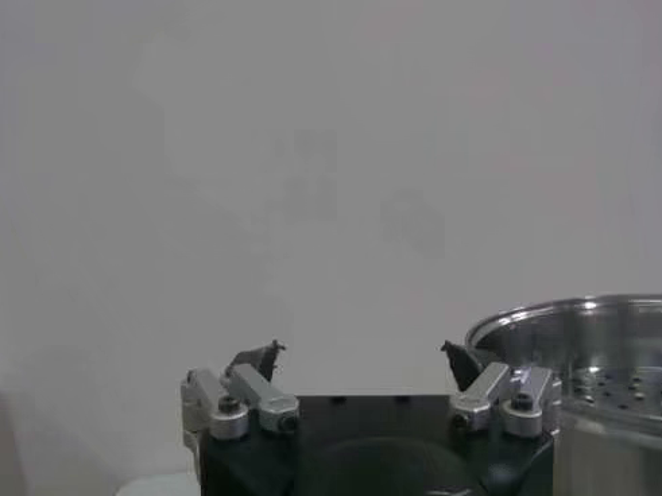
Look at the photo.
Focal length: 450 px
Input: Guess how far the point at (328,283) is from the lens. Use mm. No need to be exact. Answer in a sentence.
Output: The z-distance from the camera to the point at (328,283) is 629 millimeters.
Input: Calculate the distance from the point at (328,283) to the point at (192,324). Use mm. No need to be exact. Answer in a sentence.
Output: The Euclidean distance from the point at (328,283) to the point at (192,324) measures 200 millimeters.
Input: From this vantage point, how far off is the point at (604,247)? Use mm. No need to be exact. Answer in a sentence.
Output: The point at (604,247) is at a depth of 643 millimeters.
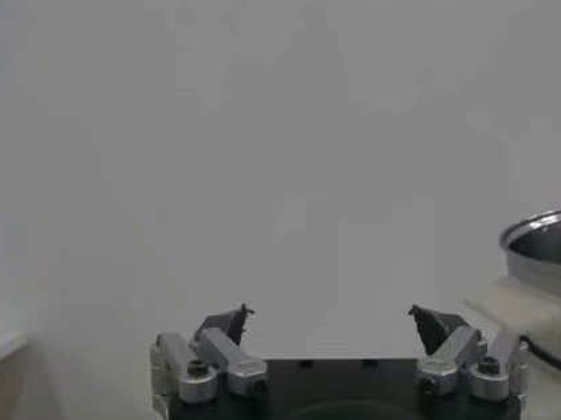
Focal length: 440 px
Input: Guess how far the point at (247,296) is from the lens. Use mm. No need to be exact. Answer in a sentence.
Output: The z-distance from the camera to the point at (247,296) is 646 millimeters.
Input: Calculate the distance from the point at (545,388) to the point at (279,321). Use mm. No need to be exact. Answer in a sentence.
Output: The Euclidean distance from the point at (545,388) to the point at (279,321) measures 412 millimeters.
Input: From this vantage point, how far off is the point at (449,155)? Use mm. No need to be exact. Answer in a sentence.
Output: The point at (449,155) is at a depth of 614 millimeters.
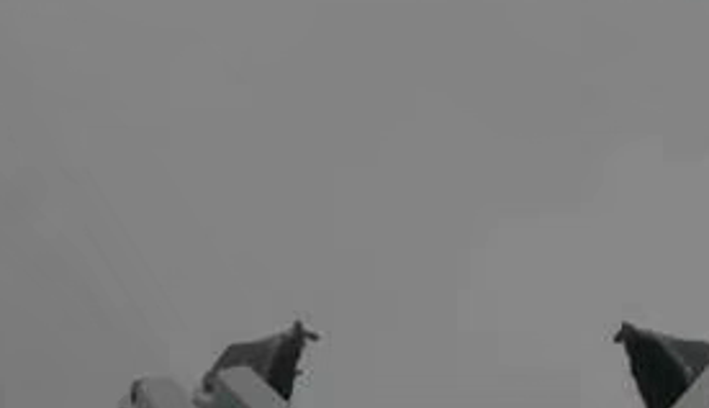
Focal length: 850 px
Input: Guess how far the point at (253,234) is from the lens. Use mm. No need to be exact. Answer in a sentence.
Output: The z-distance from the camera to the point at (253,234) is 641 millimeters.
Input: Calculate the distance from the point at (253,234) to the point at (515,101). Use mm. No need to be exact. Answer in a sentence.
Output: The Euclidean distance from the point at (253,234) to the point at (515,101) measures 219 millimeters.
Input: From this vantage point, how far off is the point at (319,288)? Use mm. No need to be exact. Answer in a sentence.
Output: The point at (319,288) is at a depth of 649 millimeters.
